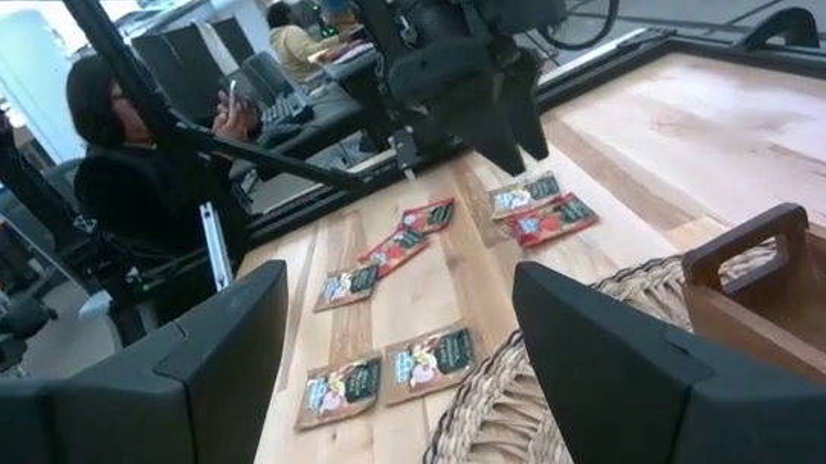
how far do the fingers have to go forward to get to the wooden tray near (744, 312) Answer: 11.3 centimeters.
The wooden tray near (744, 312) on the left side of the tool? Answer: No.
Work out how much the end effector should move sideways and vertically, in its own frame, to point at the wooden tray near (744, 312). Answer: Right 18.3 centimeters, then down 8.6 centimeters.
